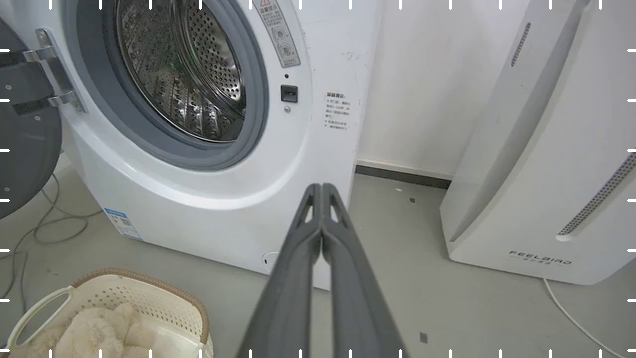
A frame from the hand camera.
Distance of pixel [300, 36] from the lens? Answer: 10.9 inches
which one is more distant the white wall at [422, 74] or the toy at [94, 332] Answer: the white wall
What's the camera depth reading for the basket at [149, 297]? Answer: 18.6 inches
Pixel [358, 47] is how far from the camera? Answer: 10.1 inches
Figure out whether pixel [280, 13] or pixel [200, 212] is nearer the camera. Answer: pixel [280, 13]
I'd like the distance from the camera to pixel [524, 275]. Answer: 25.6 inches
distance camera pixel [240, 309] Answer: 22.1 inches
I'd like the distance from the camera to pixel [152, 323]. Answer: 20.4 inches
